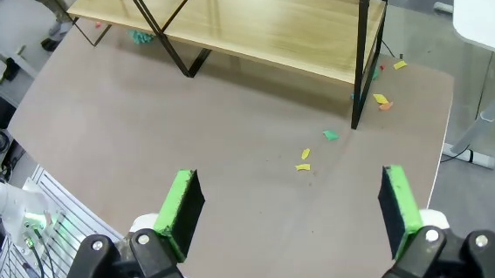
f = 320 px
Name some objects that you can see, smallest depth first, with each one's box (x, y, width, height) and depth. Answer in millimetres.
1. teal scrubbing sponge: [378, 166, 45, 93]; 101 mm
2. teal scrubbing sponge: [154, 170, 51, 92]; 105 mm
3. green paper scrap: [323, 130, 17, 11]; 617 mm
4. yellow paper scrap: [374, 94, 14, 11]; 637 mm
5. teal scrubbing sponge: [128, 31, 27, 13]; 819 mm

